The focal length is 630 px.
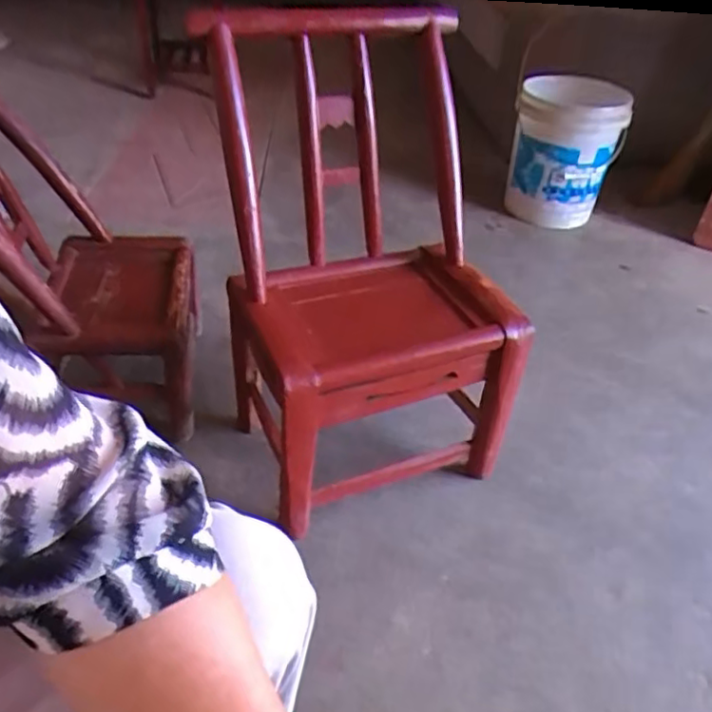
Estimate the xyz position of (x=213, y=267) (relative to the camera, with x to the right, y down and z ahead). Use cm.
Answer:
(-32.0, -19.8, 140.0)

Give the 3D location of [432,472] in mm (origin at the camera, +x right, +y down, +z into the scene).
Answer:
(125, 191, 1021)

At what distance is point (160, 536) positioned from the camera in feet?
0.915

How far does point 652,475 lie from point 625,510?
11.4cm

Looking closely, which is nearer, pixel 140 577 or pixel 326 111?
pixel 140 577

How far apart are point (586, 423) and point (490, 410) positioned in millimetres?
358

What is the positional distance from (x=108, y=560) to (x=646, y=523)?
98.1 centimetres

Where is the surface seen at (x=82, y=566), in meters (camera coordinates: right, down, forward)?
(-0.115, 0.088, 0.260)

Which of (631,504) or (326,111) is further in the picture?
(631,504)

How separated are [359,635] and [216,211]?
1027 millimetres

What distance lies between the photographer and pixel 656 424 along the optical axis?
4.017ft

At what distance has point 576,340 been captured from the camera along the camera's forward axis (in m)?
1.341

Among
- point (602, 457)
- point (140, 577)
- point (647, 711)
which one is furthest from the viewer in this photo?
point (602, 457)

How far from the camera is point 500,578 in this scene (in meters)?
0.900

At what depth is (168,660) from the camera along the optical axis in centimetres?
25.9

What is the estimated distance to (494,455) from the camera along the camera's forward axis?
1002mm

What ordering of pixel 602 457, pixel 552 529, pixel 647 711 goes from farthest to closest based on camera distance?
pixel 602 457 > pixel 552 529 > pixel 647 711

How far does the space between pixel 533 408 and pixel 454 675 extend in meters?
0.532

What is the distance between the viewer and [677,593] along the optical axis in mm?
930

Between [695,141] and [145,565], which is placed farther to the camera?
[695,141]

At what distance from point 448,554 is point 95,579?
72.4 centimetres

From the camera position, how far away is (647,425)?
1.231 metres

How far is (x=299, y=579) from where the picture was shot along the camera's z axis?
38.4 cm
